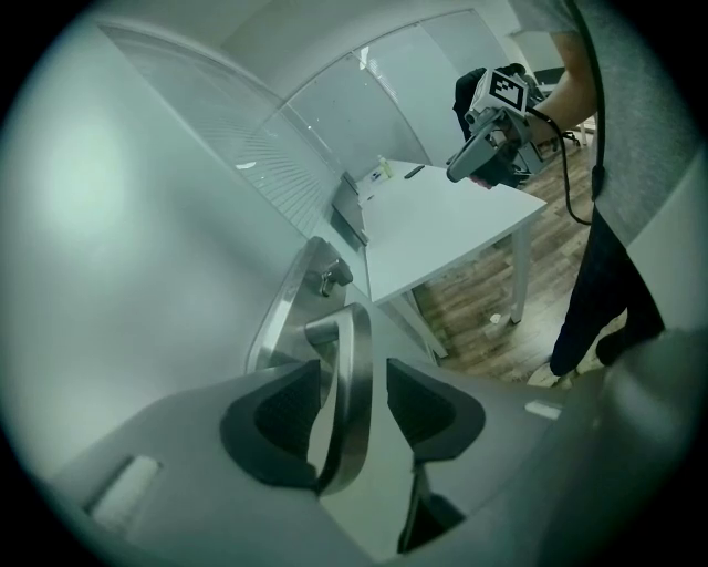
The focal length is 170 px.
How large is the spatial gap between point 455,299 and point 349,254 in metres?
0.87

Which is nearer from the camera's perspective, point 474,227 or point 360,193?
point 474,227

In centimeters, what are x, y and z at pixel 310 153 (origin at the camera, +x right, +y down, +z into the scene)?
(-29.0, -81.8, 90.7)

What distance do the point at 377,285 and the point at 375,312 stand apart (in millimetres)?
86

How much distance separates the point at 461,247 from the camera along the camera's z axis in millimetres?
389

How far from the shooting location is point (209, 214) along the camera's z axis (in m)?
0.19

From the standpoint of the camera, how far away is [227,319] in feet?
0.50

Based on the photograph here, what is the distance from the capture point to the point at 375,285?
51.7 centimetres

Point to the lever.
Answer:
[353,333]

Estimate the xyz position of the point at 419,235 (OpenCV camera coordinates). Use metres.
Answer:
(0.220, -0.151, 0.535)

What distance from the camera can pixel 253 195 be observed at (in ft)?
0.98

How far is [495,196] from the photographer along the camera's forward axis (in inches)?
15.81

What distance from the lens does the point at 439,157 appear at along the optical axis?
1.90 m

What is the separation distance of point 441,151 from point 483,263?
1884mm

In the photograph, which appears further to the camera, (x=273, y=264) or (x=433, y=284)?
(x=433, y=284)

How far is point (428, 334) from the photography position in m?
0.68

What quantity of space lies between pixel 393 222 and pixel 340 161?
1969 mm

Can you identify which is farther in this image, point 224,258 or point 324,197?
point 324,197
